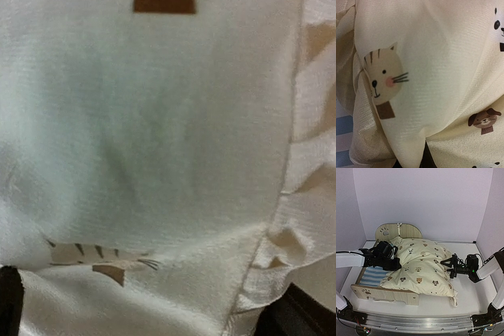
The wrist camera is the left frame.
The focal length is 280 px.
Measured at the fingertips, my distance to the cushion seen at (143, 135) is 2.3 in.
